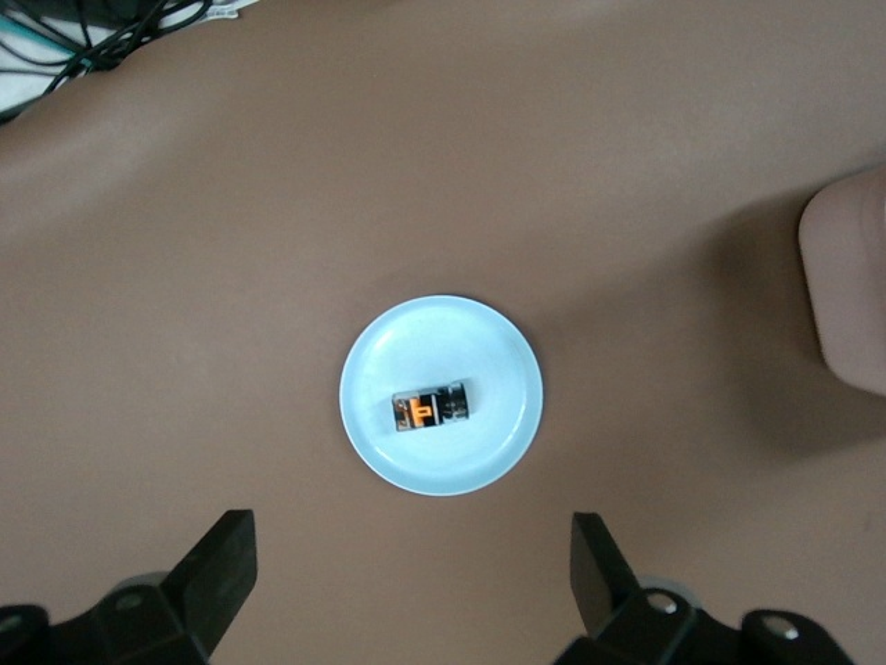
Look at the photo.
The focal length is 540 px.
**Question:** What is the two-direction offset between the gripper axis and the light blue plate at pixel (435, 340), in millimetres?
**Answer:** The gripper should go 1 millimetre left and 31 millimetres up.

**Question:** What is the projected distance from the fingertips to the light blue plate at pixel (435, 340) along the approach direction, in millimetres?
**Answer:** Looks like 340 millimetres.

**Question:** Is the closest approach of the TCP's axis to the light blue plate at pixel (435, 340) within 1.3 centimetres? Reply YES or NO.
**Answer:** NO

